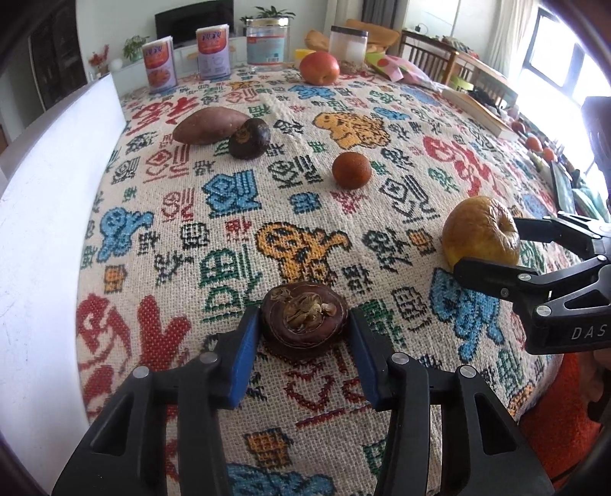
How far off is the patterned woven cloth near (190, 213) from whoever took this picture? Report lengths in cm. Maybe 16.3 centimeters.
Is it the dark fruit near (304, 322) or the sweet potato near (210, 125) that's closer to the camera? the dark fruit
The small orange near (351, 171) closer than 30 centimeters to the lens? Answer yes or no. yes
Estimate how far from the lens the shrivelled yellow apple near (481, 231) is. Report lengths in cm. The depth is 11.8 centimeters.
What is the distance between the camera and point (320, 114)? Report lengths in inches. That's 10.3 inches.
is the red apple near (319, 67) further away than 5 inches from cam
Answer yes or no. yes
